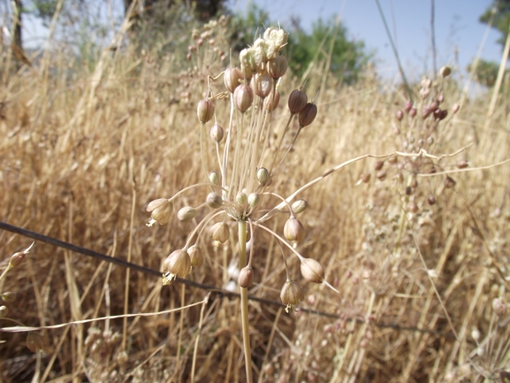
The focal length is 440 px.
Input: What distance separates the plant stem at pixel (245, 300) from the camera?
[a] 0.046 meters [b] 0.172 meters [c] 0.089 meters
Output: [c] 0.089 meters
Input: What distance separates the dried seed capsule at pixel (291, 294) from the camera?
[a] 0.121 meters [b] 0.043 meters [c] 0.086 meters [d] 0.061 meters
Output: [c] 0.086 meters
